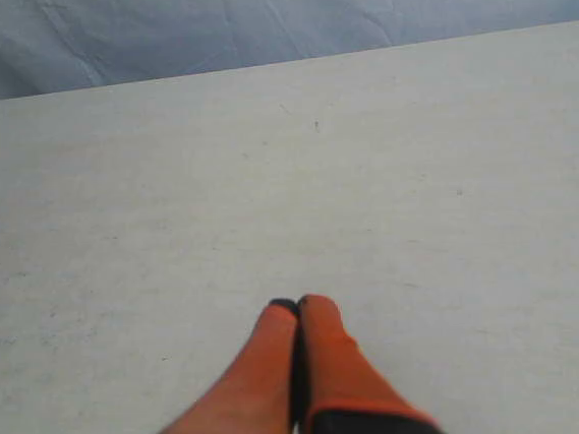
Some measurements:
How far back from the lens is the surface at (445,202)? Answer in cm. Maybe 40.0 cm.
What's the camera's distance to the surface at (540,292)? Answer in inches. I'd estimate 12.5 in.
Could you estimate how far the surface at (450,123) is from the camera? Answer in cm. The surface at (450,123) sits about 48.9 cm away.
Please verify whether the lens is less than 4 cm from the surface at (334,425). no
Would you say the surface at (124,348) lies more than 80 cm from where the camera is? no
